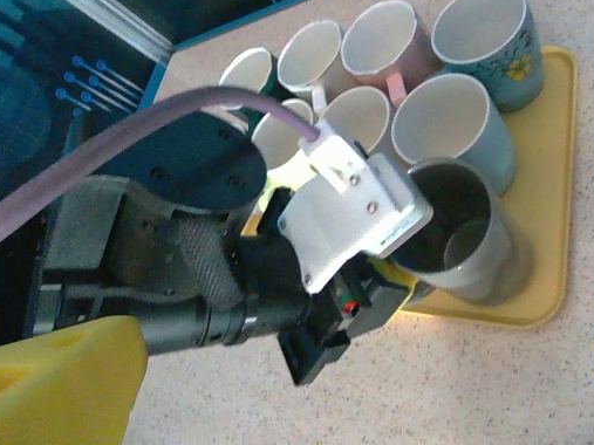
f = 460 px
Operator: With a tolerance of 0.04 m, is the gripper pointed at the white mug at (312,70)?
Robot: no
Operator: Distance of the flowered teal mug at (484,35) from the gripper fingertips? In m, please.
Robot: approx. 0.349 m
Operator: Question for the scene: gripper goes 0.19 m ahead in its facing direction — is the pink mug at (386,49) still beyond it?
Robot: yes
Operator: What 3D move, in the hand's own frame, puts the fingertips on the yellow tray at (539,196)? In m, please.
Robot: right: 0.149 m, down: 0.122 m and forward: 0.274 m
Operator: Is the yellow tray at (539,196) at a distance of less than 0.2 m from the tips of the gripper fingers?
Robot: no
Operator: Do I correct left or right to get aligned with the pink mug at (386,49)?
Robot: right
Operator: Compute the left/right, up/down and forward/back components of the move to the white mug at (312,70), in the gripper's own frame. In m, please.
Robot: left: 0.057 m, down: 0.050 m and forward: 0.415 m
